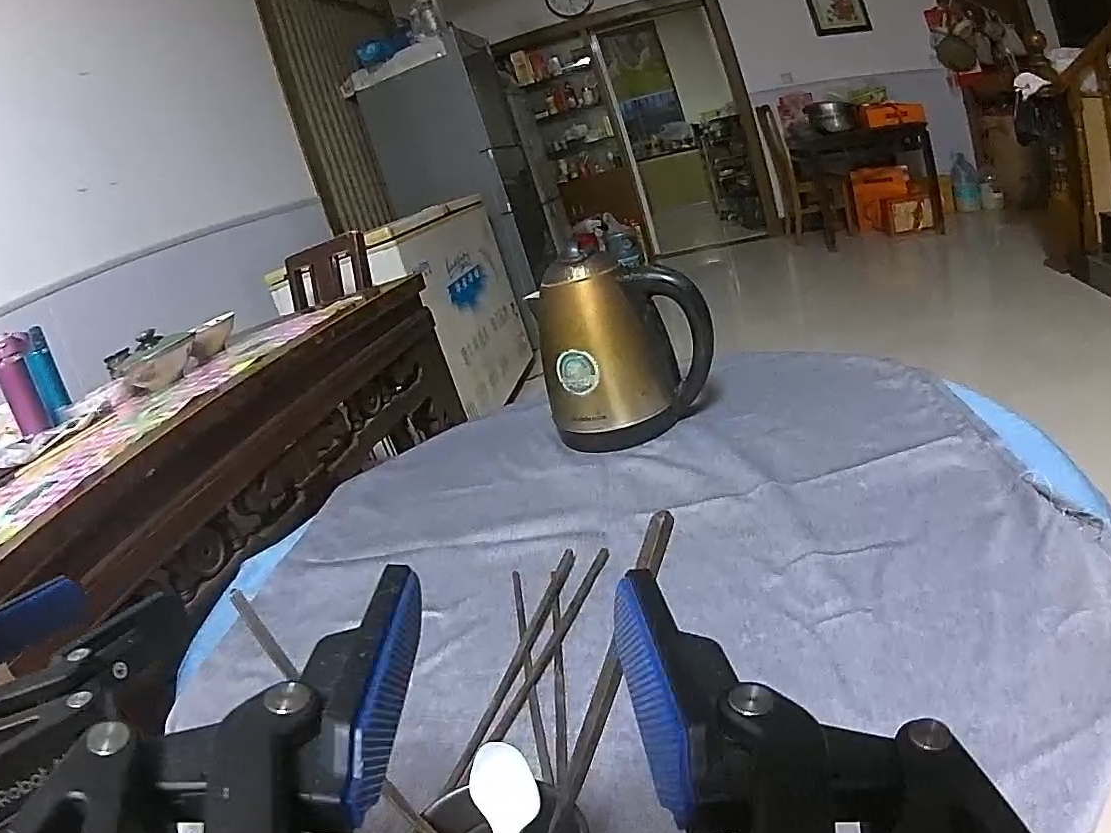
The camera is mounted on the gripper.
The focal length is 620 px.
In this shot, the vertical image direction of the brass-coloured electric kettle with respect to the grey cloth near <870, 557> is up.
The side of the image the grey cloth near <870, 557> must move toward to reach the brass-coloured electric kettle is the left.
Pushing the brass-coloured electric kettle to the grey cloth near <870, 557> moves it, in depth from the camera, closer
